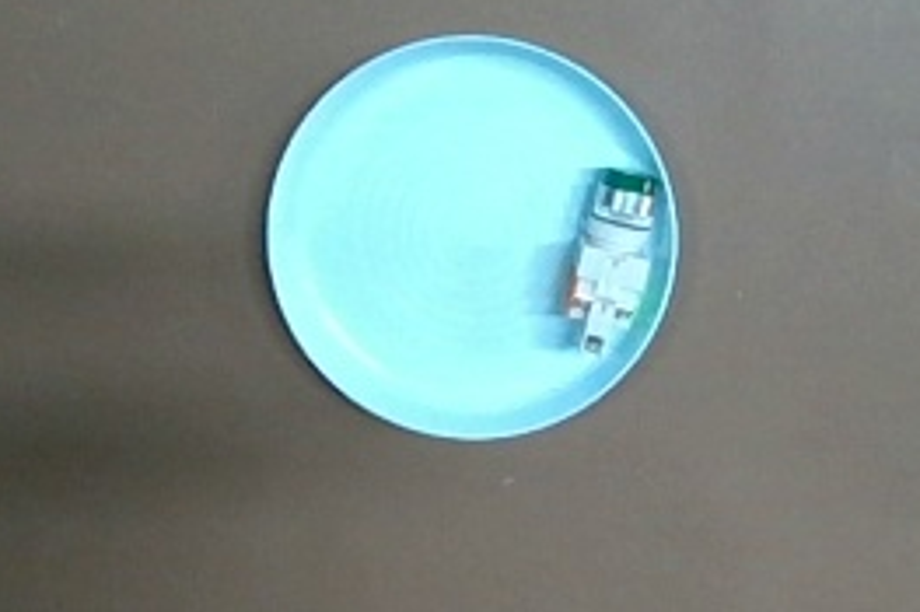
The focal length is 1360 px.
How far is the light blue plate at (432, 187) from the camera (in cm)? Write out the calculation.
Physical size: about 18.6 cm
Edges: (329, 93), (619, 382)
Size in the image = sqrt((619 - 329)^2 + (382 - 93)^2) = 409 px
Distance from the camera = focal length * physical size / size in the image = 1360 * 18.6 / 409 = 61.8 cm
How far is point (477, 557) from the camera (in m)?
0.65
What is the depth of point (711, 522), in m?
0.65
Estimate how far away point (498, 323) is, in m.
0.63
